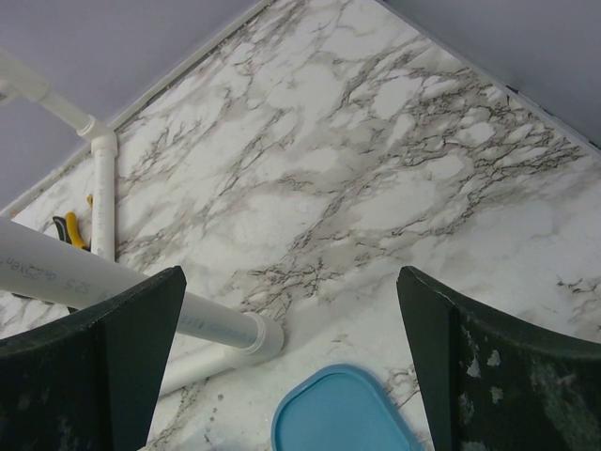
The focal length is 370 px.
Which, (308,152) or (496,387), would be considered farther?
(308,152)

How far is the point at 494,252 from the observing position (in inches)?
11.35

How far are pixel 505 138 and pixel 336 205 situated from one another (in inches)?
6.32

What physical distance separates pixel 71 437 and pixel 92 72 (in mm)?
583

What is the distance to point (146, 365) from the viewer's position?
11.4 centimetres

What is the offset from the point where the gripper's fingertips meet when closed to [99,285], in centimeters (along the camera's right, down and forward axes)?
(-8.3, 0.5, 1.0)

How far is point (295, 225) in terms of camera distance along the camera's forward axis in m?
0.370

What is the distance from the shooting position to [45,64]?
0.495m

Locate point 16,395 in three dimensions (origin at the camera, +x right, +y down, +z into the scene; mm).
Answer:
(-51, 30, 64)

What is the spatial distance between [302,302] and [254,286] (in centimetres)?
5.5

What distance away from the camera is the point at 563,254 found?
269mm

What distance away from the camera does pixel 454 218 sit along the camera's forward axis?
311 millimetres

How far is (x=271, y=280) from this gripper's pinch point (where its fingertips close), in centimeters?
21.1

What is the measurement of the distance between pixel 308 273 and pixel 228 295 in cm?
8.7

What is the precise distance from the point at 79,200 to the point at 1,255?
463mm

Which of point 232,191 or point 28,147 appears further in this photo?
point 28,147

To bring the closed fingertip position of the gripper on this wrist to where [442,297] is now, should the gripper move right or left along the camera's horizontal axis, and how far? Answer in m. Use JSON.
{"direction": "right", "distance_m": 0.045}

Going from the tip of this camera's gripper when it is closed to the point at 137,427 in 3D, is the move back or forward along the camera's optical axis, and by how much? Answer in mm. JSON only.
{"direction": "back", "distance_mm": 40}

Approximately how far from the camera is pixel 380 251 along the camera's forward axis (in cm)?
32.5

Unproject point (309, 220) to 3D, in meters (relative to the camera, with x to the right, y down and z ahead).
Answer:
(0.006, -0.008, 0.366)

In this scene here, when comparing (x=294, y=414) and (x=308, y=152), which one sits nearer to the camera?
(x=294, y=414)

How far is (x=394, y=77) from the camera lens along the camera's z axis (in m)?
0.393

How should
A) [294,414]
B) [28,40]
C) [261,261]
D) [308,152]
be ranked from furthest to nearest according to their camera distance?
[28,40], [308,152], [261,261], [294,414]

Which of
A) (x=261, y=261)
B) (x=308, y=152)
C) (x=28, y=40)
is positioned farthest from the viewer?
(x=28, y=40)

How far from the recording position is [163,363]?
0.128 metres

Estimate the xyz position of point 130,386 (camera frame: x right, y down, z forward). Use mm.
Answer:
(-50, 46, 105)

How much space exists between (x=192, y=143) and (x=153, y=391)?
40.7 centimetres
